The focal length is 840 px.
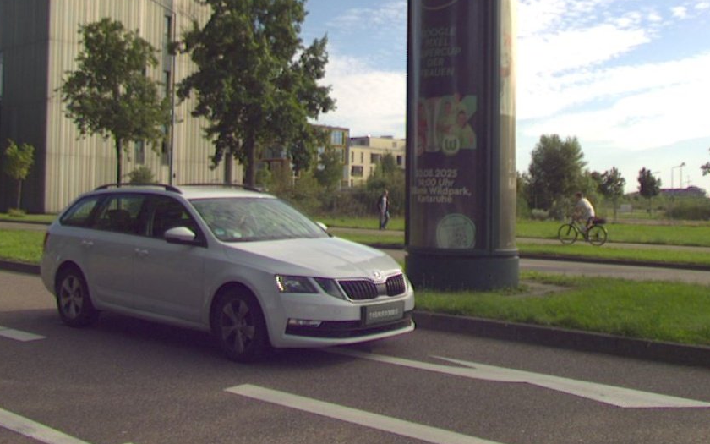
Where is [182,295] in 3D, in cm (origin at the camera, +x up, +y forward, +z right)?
(-62, 750, -151)

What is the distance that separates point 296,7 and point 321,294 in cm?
2719

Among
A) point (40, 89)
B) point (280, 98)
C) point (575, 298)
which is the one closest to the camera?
point (575, 298)

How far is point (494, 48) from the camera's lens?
10568 millimetres

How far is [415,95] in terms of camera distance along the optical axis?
11.1 m

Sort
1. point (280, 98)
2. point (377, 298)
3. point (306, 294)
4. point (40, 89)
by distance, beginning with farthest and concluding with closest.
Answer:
point (40, 89) → point (280, 98) → point (377, 298) → point (306, 294)

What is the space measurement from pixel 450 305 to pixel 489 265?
196cm

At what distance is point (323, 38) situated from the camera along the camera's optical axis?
35689 mm

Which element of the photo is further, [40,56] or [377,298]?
[40,56]

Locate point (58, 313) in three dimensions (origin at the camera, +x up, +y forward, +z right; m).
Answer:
(-0.93, 9.07, -3.16)

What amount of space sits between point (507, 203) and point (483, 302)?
7.44 feet

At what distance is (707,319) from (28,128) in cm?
5905

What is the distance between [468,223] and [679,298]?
8.56 feet

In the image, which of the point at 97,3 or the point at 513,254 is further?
the point at 97,3

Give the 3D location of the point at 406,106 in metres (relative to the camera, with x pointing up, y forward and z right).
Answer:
(1.51, 11.22, 0.69)

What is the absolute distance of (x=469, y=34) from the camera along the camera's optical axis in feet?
34.7

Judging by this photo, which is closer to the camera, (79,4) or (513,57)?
(513,57)

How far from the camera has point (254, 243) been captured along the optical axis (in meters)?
7.75

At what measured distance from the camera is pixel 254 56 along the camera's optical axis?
104 feet

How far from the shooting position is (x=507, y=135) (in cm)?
1082

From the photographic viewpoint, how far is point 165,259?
7.70m

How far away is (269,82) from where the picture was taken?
3216cm

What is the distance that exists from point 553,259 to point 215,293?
17.3m
